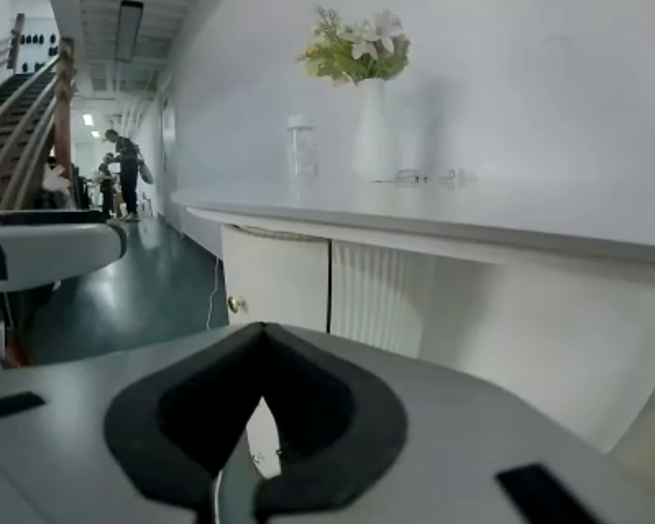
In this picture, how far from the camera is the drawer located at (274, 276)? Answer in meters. 0.326
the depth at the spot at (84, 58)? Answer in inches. 57.3
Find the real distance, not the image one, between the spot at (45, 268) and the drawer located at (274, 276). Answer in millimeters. 257
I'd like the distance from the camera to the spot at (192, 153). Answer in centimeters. 192.3
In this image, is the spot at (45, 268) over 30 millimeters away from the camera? Yes
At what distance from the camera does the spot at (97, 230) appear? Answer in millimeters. 103
